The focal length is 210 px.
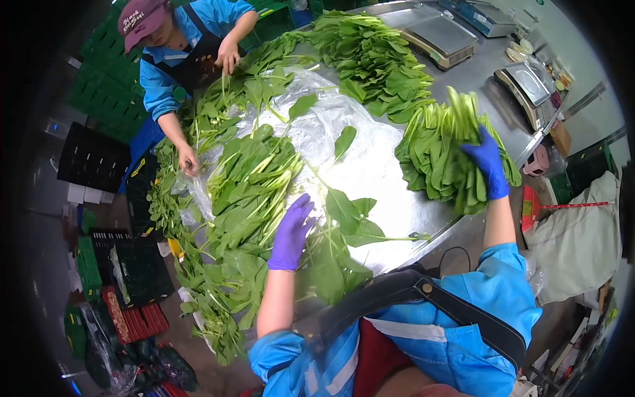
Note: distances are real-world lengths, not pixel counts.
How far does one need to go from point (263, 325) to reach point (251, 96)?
0.73m

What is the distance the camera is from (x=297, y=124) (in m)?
0.65

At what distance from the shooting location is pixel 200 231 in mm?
647

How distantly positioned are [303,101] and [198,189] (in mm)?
491

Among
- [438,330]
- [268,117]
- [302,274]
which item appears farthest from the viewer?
[268,117]

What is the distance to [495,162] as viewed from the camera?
275 millimetres

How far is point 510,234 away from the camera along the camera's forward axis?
0.862 feet

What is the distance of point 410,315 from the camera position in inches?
7.87

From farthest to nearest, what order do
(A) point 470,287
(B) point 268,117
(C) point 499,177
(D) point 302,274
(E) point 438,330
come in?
(B) point 268,117 > (D) point 302,274 > (C) point 499,177 > (A) point 470,287 > (E) point 438,330

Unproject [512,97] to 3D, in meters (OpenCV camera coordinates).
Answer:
(0.802, -0.451, 0.472)

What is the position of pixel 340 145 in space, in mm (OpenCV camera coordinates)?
(69, -159, 598)

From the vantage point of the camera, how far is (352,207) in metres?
0.56

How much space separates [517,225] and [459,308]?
136.7 centimetres

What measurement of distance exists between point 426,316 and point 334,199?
406 mm

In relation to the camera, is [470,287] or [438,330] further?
[470,287]

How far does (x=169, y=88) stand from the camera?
53.5 centimetres

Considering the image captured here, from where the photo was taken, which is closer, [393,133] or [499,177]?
[499,177]

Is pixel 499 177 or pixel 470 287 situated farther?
pixel 499 177

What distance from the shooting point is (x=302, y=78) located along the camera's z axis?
668 millimetres

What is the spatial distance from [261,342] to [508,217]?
0.53 meters

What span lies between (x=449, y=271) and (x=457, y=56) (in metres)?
1.12

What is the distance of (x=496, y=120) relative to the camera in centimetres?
50.6

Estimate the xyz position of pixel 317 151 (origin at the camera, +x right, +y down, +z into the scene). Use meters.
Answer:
(-0.002, -0.146, 0.627)
